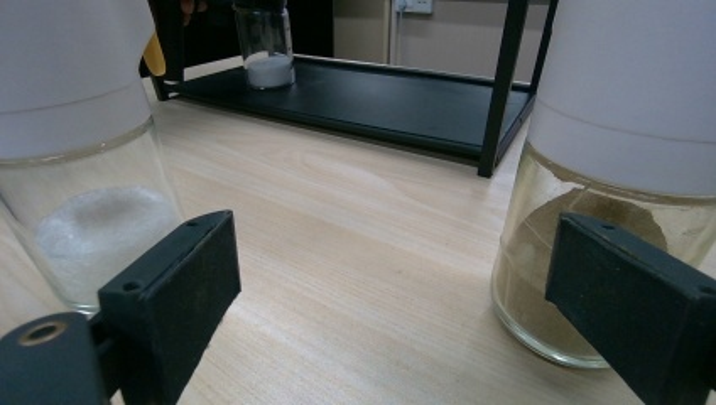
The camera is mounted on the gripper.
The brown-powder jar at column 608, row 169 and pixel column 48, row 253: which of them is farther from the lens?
pixel column 48, row 253
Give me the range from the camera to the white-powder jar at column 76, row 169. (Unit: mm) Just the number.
123
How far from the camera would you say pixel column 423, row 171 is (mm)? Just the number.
280
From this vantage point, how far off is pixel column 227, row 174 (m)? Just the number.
0.278
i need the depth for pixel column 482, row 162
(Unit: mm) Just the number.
266
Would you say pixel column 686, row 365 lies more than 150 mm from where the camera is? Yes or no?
No
